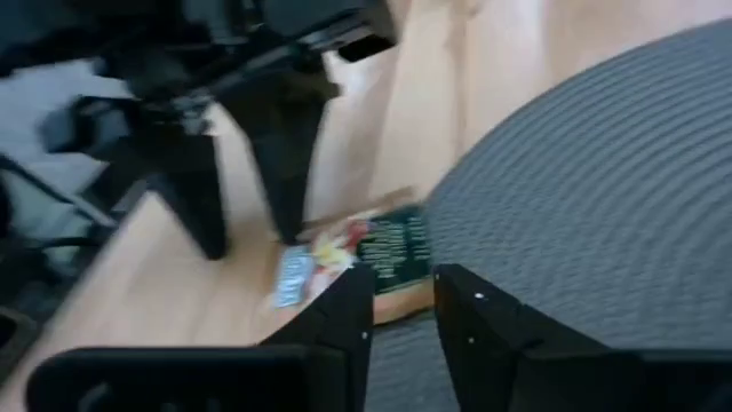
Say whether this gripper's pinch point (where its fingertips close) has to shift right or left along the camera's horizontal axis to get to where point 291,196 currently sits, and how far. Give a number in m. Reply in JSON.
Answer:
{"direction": "left", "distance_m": 0.046}

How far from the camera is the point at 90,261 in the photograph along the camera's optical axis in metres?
0.242

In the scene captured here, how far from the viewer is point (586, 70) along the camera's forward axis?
18.0 cm

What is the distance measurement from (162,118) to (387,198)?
4.74 inches

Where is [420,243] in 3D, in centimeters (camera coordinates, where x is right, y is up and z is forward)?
(2.0, -1.4, 15.0)

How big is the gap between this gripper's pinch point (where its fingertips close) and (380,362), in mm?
37

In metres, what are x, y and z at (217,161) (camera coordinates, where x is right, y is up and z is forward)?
(-0.086, 0.026, 0.209)

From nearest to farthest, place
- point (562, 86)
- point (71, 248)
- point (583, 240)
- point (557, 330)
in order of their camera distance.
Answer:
point (557, 330) < point (583, 240) < point (562, 86) < point (71, 248)

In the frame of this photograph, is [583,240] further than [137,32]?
No

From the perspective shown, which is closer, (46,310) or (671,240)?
(671,240)

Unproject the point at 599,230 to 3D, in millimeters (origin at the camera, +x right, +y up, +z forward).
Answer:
(77, -8, 125)

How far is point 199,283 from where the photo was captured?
18.8cm

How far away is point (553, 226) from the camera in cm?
13.3

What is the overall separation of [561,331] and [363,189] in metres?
0.130

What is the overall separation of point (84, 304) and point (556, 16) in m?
0.324

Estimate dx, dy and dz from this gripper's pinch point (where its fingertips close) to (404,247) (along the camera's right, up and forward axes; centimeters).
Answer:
(0.3, 0.2, 4.2)

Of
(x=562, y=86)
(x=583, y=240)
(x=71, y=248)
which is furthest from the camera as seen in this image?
(x=71, y=248)

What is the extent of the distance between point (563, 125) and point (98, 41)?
7.53 inches

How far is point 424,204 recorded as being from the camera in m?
0.164

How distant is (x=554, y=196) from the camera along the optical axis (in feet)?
0.463

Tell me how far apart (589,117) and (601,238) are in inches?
2.52

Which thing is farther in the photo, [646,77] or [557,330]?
[646,77]

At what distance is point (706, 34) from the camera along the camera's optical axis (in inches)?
6.49

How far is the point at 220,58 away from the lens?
0.477 feet

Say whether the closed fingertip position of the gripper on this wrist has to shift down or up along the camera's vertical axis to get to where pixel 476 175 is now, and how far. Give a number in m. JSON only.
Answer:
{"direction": "up", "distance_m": 0.032}

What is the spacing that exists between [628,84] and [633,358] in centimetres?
16.9

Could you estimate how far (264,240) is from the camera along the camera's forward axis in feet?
0.623
